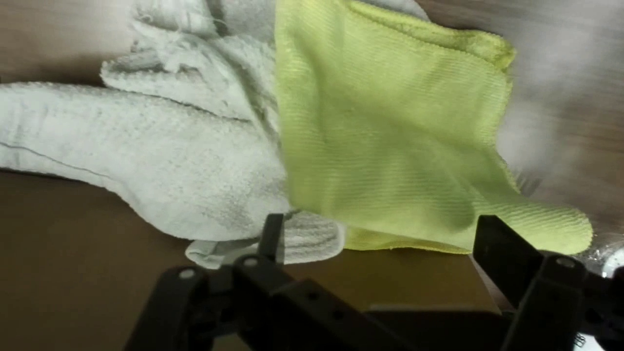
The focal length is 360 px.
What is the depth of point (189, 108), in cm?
18.5
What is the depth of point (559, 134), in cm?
25.4
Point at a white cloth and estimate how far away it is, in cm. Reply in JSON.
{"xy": [165, 138], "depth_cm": 19.5}
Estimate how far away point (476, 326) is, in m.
0.089
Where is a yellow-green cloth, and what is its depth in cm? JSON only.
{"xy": [395, 82], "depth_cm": 19.6}
